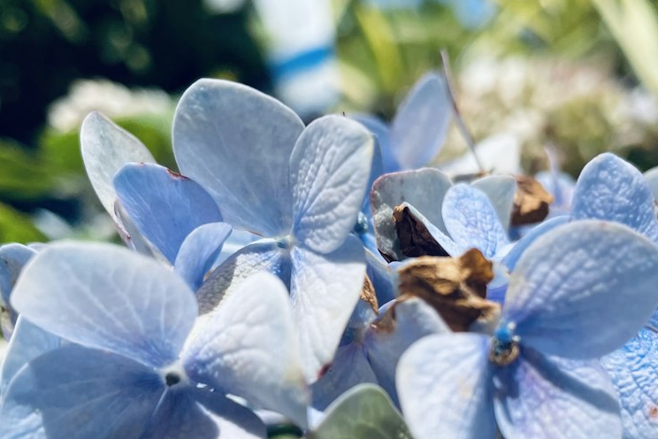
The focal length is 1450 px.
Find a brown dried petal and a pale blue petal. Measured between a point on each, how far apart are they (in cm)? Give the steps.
Brown dried petal: at (451, 287), depth ≈ 17.2 cm
Pale blue petal: at (107, 299), depth ≈ 16.8 cm
Gap in the image plane ≈ 4.0 cm
Depth gap = 17.2 - 16.8 = 0.4 cm
Straight-line distance = √(gap in the image plane² + depth gap²) = √(4.0² + 0.4²) = 4.0 cm
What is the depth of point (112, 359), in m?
0.176
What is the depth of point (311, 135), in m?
0.175
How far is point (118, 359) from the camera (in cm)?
17.6
